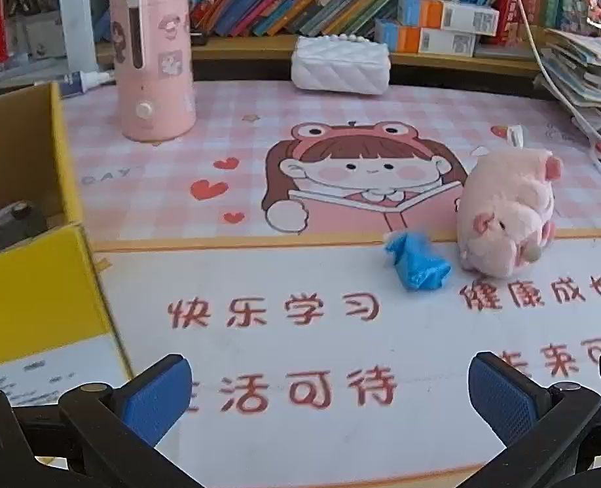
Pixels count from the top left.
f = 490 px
- Where in the image do you see the white quilted case, and how far from the camera (in millimeters)? If something is missing from the image, reply "none".
- (340, 72), 575 millimeters
- The spot at pixel (21, 353) — depth? A rough figure will do.
- About 198 millimeters.
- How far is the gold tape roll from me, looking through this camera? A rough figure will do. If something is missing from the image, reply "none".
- none
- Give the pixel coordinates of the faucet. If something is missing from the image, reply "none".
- none
- Find the small blue toy. Give the pixel, then the depth in millimeters. If something is missing from the image, reply "none".
- (416, 265), 314 millimeters
- distance from the spot at pixel (291, 315) to the spot at pixel (359, 369)? A rough figure will do.
- About 58 millimeters.
- Where in the image do you see the pink plush pig, and how far from the camera (in millimeters)? If something is missing from the image, reply "none".
- (510, 213), 309 millimeters
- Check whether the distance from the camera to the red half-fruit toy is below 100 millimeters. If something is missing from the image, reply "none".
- none
